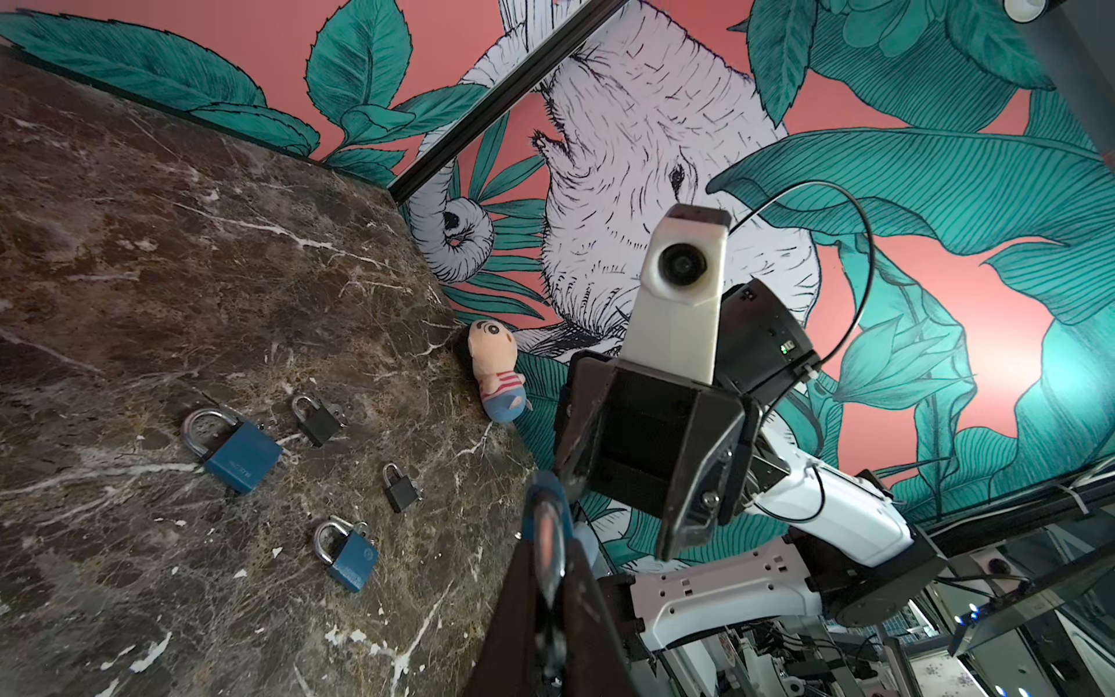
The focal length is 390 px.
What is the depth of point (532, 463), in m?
0.75
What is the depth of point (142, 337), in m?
0.31
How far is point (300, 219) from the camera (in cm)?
53.2
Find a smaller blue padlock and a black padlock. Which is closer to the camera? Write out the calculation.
Smaller blue padlock: at (358, 557), depth ~ 36.0 cm
Black padlock: at (404, 492), depth ~ 44.7 cm
Compare the depths: 36.0 < 44.7
Answer: smaller blue padlock
